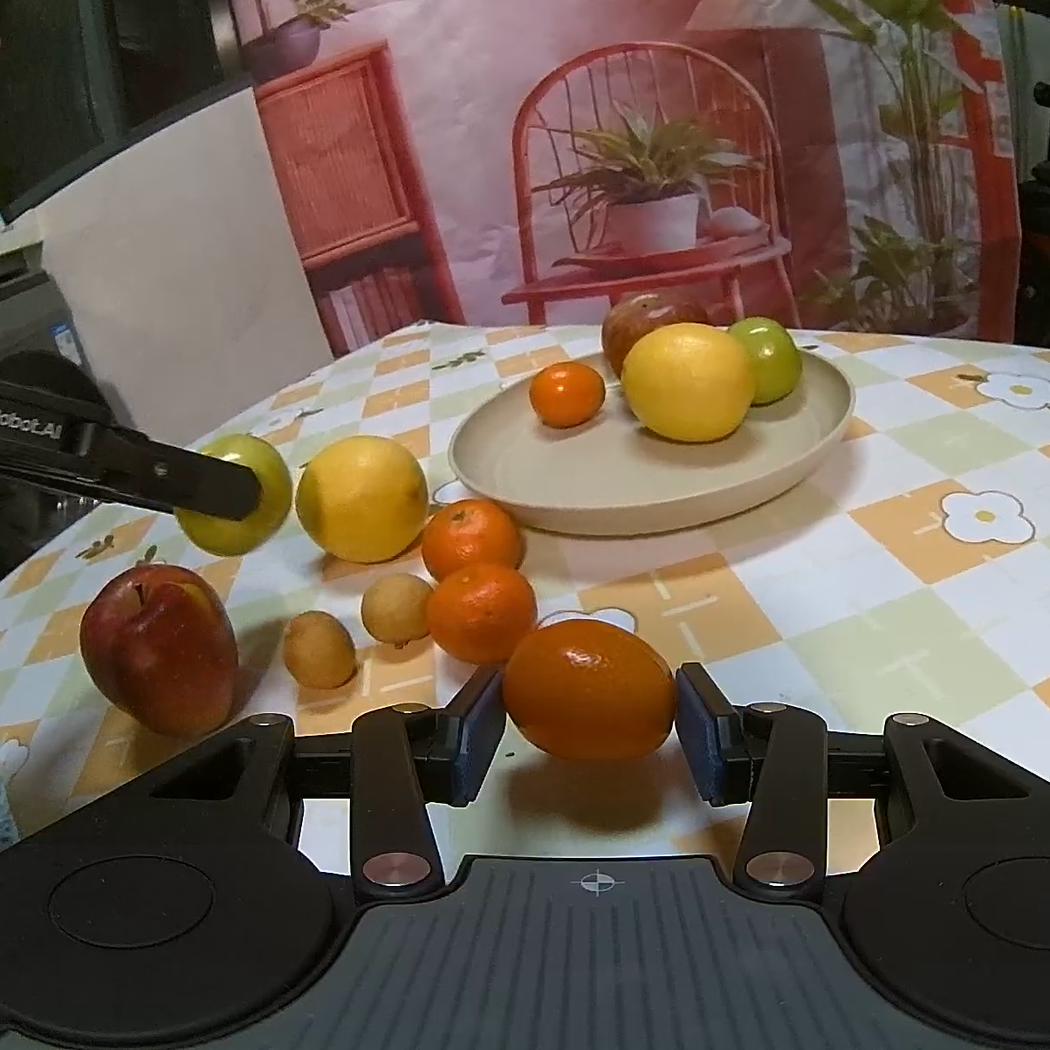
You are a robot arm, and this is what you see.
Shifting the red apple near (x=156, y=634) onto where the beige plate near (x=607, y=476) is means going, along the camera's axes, 15 cm to the right, 6 cm up and 12 cm forward.
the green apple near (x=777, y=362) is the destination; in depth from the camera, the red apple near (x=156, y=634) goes farther
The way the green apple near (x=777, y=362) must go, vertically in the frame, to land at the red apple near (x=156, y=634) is down.
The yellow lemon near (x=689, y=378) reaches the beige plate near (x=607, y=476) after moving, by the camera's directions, 4 cm to the left, 4 cm down and 3 cm forward.
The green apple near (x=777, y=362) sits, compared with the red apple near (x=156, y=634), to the right in the photo.
